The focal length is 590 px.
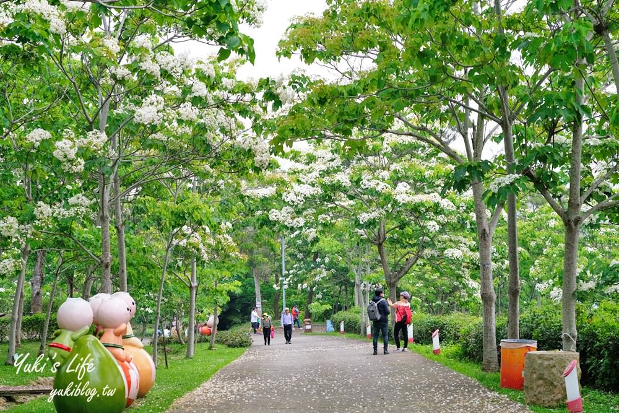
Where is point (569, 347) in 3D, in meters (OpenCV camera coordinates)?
(3.75, 2.02, 8.47)

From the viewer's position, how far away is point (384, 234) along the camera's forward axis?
66.5ft

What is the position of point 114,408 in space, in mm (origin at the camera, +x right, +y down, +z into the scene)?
(-2258, 2341, 6797)

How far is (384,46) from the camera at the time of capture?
9.98 metres

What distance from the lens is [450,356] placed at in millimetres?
14023

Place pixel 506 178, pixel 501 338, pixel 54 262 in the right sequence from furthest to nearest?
pixel 54 262 → pixel 501 338 → pixel 506 178

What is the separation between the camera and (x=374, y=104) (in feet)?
31.0

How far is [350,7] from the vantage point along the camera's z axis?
10.1m

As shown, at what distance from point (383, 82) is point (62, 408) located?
616 cm

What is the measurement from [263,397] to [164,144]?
4592 millimetres

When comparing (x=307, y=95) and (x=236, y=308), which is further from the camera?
(x=236, y=308)

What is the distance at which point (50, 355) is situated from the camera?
283 inches

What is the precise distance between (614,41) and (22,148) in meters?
10.6

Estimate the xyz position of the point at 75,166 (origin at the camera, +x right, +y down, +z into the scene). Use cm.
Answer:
(-353, -61, 888)

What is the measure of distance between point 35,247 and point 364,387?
847 cm

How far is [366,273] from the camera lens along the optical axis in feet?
88.3

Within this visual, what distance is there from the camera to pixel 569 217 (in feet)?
28.0

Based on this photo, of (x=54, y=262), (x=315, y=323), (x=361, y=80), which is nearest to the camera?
(x=361, y=80)

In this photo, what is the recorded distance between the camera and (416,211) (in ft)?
58.5

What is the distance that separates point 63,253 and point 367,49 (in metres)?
11.4

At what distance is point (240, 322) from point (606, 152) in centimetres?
4229

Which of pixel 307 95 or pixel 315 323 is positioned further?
pixel 315 323

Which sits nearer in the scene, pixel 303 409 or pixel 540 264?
pixel 303 409
